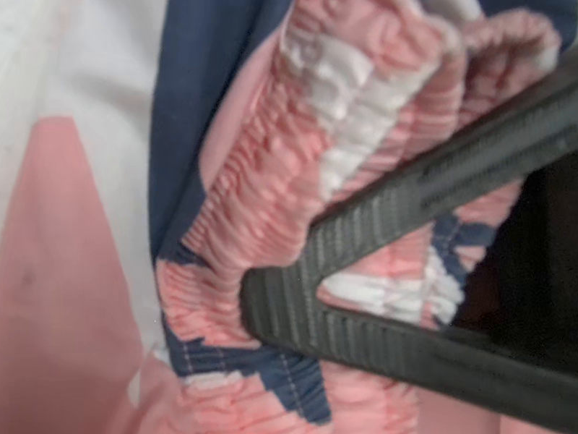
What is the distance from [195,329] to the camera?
3.50 inches

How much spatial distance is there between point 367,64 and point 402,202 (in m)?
0.023

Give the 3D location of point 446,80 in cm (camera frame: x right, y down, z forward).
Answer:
(2.4, -2.0, 8.7)

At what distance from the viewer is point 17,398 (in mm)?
73

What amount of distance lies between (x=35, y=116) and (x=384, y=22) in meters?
0.058

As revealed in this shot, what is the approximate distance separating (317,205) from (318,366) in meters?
0.032

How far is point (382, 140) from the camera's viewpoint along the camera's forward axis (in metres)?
0.088

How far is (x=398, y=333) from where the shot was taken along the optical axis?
0.312 ft

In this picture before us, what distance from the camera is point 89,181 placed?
3.19 inches

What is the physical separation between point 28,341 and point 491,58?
91mm

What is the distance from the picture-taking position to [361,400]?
0.101m

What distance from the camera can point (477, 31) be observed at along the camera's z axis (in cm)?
9.0

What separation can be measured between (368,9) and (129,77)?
0.039 metres

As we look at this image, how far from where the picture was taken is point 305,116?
0.272 ft

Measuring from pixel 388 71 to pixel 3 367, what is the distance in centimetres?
7.6

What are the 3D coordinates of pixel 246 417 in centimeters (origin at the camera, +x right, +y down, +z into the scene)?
(-0.8, 3.6, 9.0)

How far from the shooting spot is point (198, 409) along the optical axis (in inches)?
3.43

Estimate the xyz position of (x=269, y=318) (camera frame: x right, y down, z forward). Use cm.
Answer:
(-0.4, 1.8, 9.1)
